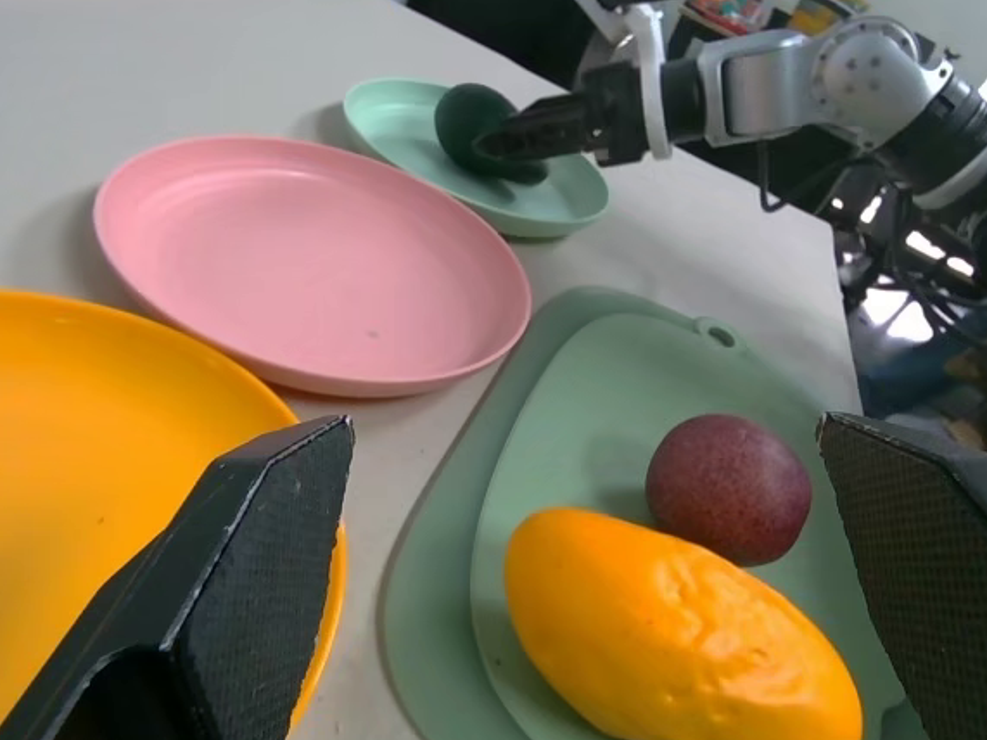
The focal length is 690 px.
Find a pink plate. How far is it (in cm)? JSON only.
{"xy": [320, 263], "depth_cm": 32.5}
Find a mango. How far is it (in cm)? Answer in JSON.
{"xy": [681, 656], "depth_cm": 16.9}
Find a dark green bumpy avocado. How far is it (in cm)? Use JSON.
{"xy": [469, 111], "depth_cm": 42.8}
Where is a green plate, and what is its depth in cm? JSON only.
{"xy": [389, 114], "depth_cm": 48.2}
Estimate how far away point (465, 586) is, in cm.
21.8
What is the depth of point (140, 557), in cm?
6.6
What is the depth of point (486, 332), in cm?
31.9
